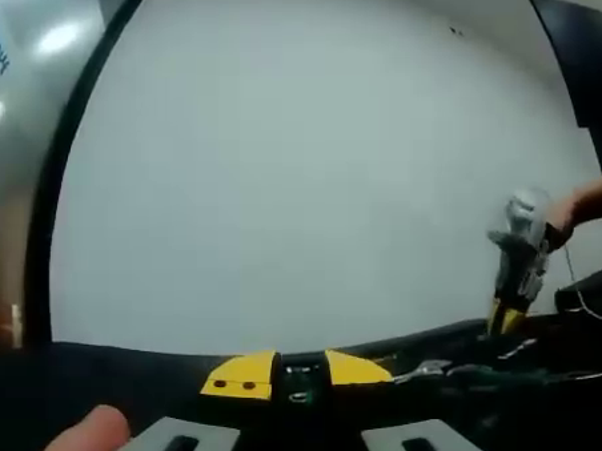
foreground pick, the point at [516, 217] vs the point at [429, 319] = The point at [516, 217]
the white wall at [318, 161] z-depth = 29.7 inches
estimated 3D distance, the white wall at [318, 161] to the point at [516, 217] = 21.3 inches
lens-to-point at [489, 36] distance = 53.6 inches
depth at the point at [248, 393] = 2.9 inches
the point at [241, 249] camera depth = 25.3 inches
